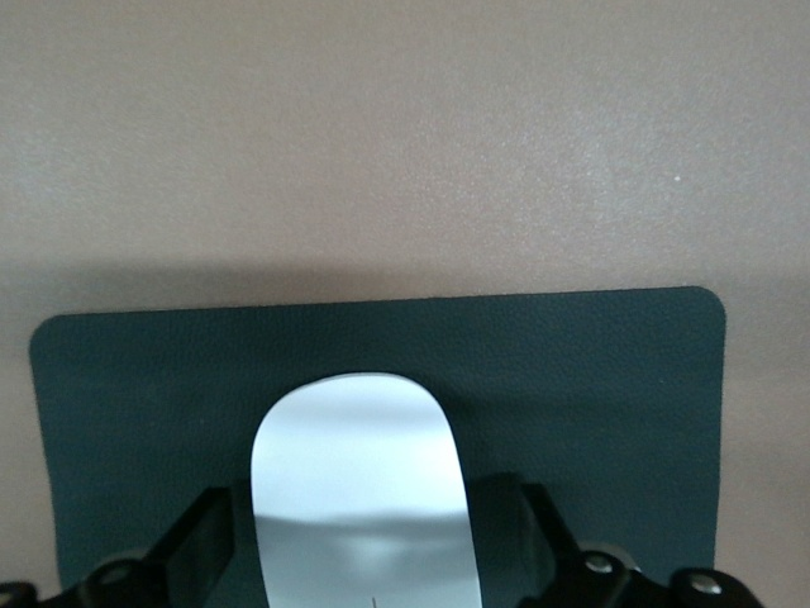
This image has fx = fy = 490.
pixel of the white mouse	(x=358, y=481)
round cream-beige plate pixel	not found
